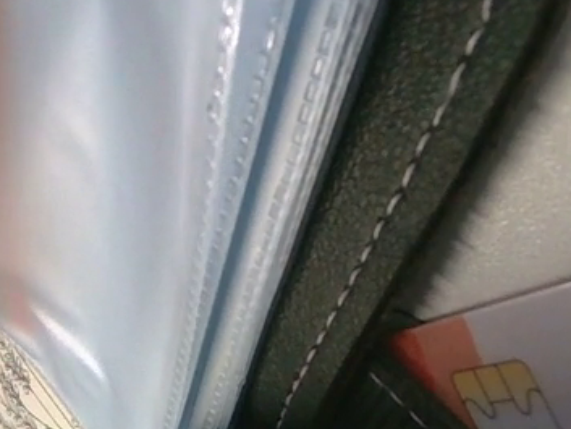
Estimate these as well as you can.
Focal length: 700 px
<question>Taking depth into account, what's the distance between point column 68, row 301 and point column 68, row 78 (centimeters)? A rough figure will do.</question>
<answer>3</answer>
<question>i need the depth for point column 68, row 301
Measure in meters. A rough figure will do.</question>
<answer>0.10</answer>
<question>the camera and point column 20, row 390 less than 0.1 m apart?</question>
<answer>no</answer>
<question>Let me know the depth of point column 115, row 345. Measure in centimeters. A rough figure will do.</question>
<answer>9</answer>
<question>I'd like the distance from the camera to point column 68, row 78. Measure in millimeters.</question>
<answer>76</answer>
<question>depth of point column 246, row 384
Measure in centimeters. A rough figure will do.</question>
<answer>8</answer>
